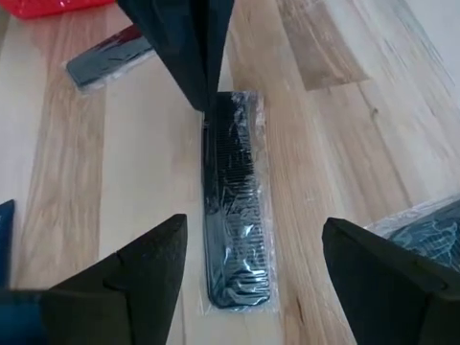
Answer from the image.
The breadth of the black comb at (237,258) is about 29 mm.
